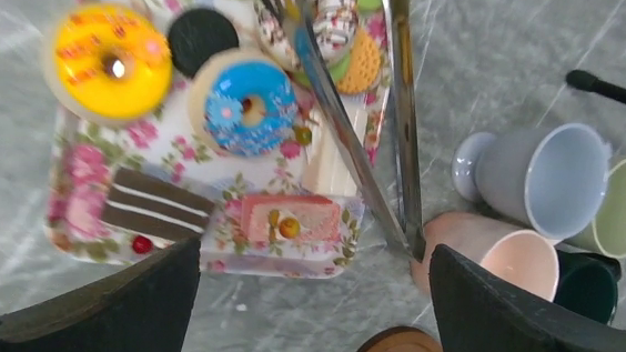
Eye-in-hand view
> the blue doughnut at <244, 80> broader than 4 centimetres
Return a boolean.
True
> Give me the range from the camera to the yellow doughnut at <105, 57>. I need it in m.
0.239 metres
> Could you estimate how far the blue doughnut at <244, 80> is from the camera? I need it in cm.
26.4 centimetres
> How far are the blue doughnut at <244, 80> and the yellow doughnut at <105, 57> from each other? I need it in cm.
7.7 centimetres
